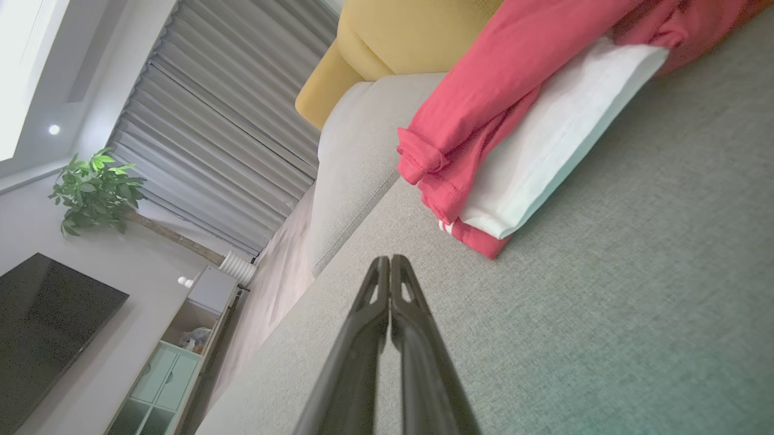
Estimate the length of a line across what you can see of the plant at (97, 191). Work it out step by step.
Actual size: about 77.4 cm
Edges: (73, 235), (114, 162)
Size in the image = sqrt((114 - 73)^2 + (235 - 162)^2) = 84 px
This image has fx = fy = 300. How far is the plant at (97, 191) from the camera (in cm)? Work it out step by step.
Depth = focal length * actual size / size in the image = 300 * 77.4 / 84 = 276.4 cm
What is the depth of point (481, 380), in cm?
15.1
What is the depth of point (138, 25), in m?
2.726
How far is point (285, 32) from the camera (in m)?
2.974
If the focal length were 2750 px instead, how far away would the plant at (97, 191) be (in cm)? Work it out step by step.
Depth = focal length * actual size / size in the image = 2750 * 77.4 / 84 = 2533.9 cm
